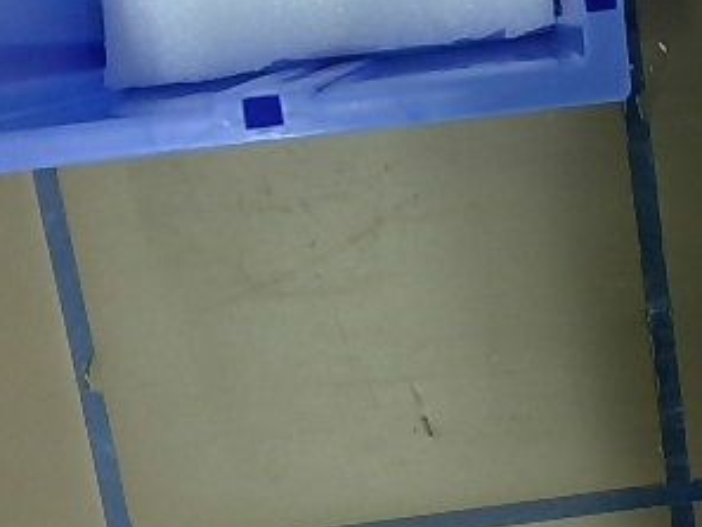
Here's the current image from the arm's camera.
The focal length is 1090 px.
depth gap pixel (204, 388) vs pixel (568, 22) - 14.0 cm
measured depth of pixel (355, 209) - 44.7 cm
sensor-to-pixel (613, 185) distance - 43.1 cm
pixel (270, 209) z-depth - 45.2 cm
pixel (135, 358) z-depth - 47.4 cm
range pixel (355, 209) to pixel (135, 358) - 11.3 cm
pixel (599, 421) depth estimate - 45.5 cm
